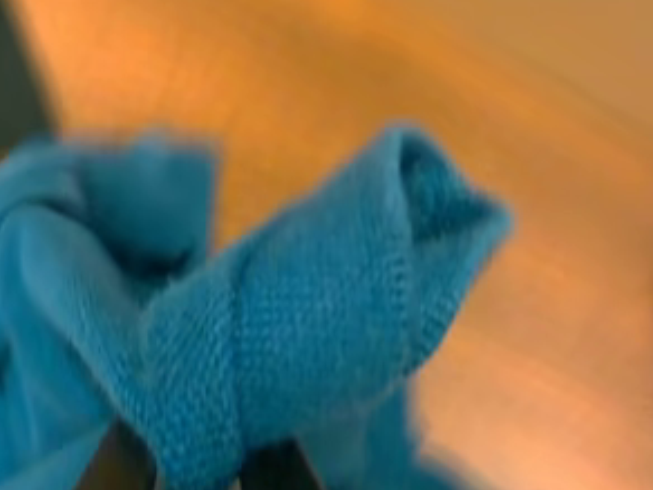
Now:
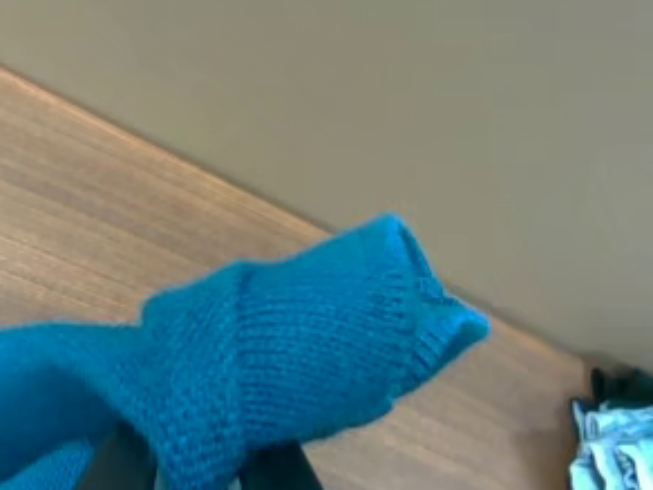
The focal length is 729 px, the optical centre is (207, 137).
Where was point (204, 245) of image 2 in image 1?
[327, 55]
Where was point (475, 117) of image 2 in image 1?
out of view
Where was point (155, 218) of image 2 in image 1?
[275, 24]
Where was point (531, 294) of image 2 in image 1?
out of view
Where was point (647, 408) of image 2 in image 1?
out of view
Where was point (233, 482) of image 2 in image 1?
on the gripper
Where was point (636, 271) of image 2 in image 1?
out of view
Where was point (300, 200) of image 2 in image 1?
[436, 12]
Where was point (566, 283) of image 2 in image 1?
out of view
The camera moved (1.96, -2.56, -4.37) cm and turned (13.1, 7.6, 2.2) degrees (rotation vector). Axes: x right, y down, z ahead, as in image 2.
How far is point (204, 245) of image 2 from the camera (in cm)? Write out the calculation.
Match in image 1: (327, 55)
Lens distortion: small
With the camera's turn undone = (327, 55) rotated by (-13.1, -7.6, -2.2) degrees = (229, 220)
Disparity in x = 229 - 204 = 25 px
Pixels from centre = 229 - 207 = 22 px
Depth = (focal length · move right - pixels from centre · move ahead) / disparity = (729 · 1.96 - 22 · (-4.37)) / 25 = (1428.84 - (-96.14)) / 25 = 1524.98 / 25 = 61.0 cm
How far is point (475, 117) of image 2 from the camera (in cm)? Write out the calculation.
Match in image 1: out of view, so can't triangulate
Depth ≈ 54.7 cm
